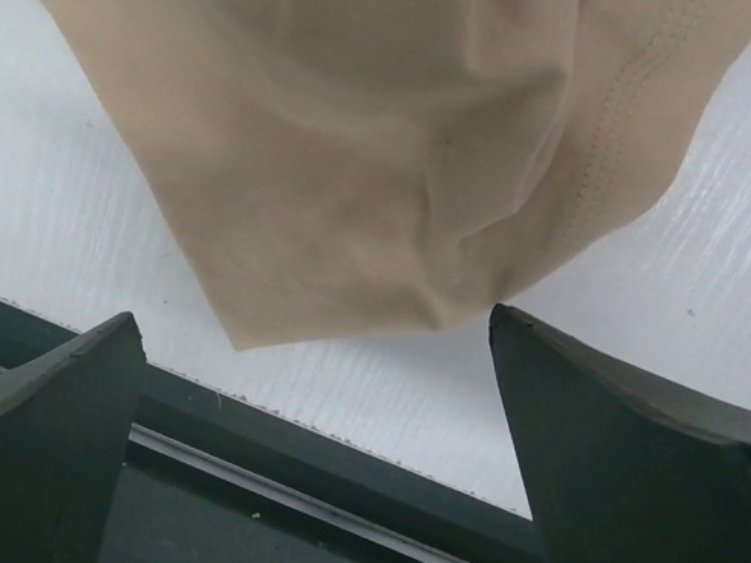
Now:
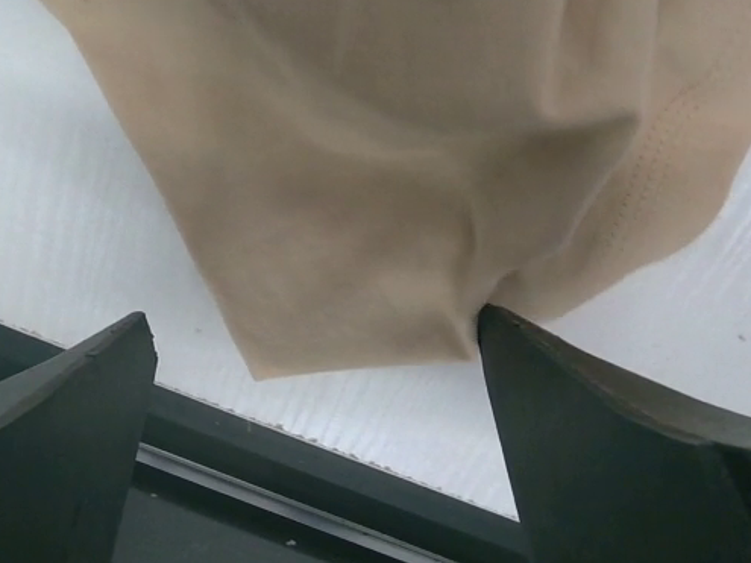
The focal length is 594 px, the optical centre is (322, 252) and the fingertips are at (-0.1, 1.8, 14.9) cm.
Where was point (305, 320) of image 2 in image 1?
[279, 290]
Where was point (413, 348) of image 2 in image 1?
[384, 317]
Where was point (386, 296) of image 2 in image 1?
[355, 265]
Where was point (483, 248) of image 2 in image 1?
[437, 211]
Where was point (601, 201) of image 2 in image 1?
[558, 169]
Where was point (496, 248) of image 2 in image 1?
[450, 211]
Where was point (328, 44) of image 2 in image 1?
[273, 10]
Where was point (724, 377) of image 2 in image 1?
[676, 352]
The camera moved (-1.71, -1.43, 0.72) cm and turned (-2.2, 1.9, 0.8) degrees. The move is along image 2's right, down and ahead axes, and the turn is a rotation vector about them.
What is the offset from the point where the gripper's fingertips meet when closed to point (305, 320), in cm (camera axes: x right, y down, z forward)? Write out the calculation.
Match in image 1: (279, 290)
Lens distortion: small
Corrected for the turn = (279, 290) rotated by (2.2, -1.9, -0.8) degrees = (260, 268)
Parallax in y = 268 - 320 = -52 px
Pixels from centre = 268 - 252 = 16 px
Depth = (focal length · move down - pixels from centre · move ahead) / parallax = (594 · (-1.43) - 16 · 0.72) / (-52) = (-849.42 - 11.52) / (-52) = -860.94 / (-52) = 16.6 cm
Right of the camera = (x - centre x) · depth / focal length = (305 - 322) · 16.6 / 594 = -0.5 cm
Down from the camera = (y - centre y) · depth / focal length = (320 - 252) · 16.6 / 594 = 1.9 cm
From the fingertips = (right, down, depth) - fingertips = (-0.5, 1.9, 16.6) - (-0.1, 1.8, 14.9) = (-0.4, 0.1, 1.7) cm
Would the fingertips close on that exact spot? maybe
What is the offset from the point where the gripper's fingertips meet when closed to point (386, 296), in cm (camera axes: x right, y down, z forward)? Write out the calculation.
Match in image 1: (355, 265)
Lens distortion: small
Corrected for the turn = (355, 265) rotated by (2.2, -1.9, -0.8) degrees = (335, 242)
Parallax in y = 242 - 296 = -54 px
Pixels from centre = 242 - 252 = -10 px
Depth = (focal length · move down - pixels from centre · move ahead) / parallax = (594 · (-1.43) - (-10) · 0.72) / (-54) = (-849.42 - (-7.2)) / (-54) = -842.22 / (-54) = 15.6 cm
Right of the camera = (x - centre x) · depth / focal length = (386 - 322) · 15.6 / 594 = 1.7 cm
Down from the camera = (y - centre y) · depth / focal length = (296 - 252) · 15.6 / 594 = 1.2 cm
From the fingertips = (right, down, depth) - fingertips = (1.7, 1.2, 15.6) - (-0.1, 1.8, 14.9) = (1.8, -0.6, 0.7) cm
Would the fingertips close on that exact spot? maybe
